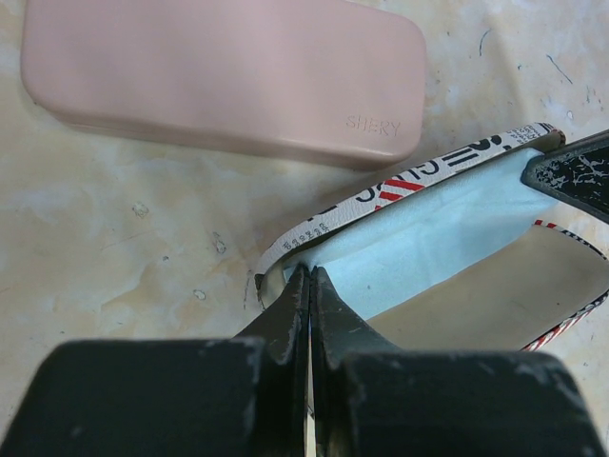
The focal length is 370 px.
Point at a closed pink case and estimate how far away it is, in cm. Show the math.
Position in the image: (220, 77)
Edge pixels: (23, 43), (423, 93)
Span in the image = √((423 - 23)² + (93 - 43)²) = 403 px
Real span ≈ 16.0 cm
Depth = focal length · real span / span in the image = 370 · 16.0 / 403 = 14.7 cm
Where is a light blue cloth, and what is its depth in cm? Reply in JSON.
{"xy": [428, 239], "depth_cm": 17.8}
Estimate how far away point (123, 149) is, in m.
0.167
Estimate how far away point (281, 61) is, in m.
0.154
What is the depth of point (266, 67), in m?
0.152
